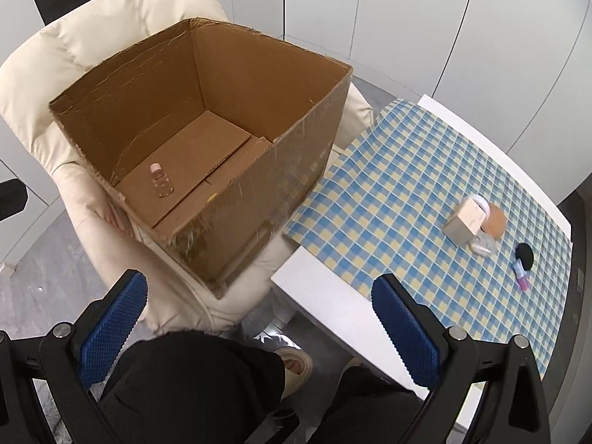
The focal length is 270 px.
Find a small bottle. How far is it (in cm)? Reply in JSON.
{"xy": [161, 182], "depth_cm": 44.4}
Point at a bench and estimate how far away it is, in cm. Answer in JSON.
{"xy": [409, 182], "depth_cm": 39.6}
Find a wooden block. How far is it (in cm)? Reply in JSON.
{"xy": [464, 224], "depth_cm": 29.9}
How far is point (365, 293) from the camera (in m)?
0.314
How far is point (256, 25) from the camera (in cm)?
118.4
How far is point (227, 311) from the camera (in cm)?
36.5
